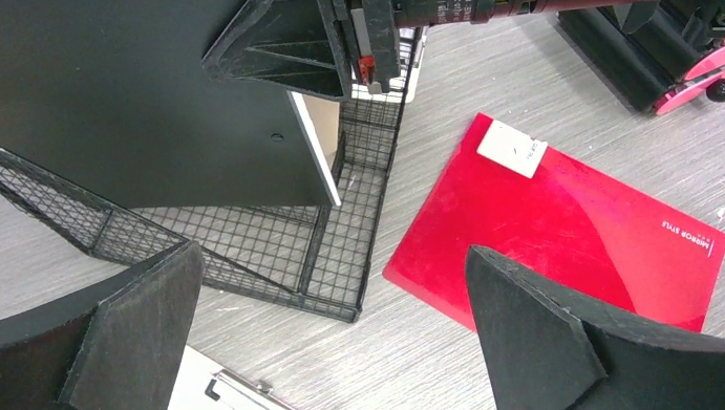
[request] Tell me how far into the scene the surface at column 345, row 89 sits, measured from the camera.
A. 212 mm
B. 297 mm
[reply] A
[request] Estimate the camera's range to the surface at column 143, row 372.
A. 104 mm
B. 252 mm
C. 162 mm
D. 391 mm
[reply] A
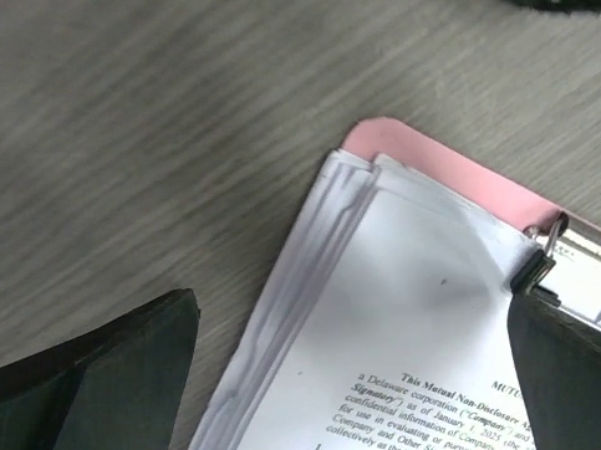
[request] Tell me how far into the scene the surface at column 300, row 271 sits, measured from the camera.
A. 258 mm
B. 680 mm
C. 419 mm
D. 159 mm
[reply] D
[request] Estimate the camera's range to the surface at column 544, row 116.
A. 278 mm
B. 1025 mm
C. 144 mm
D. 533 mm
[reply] C
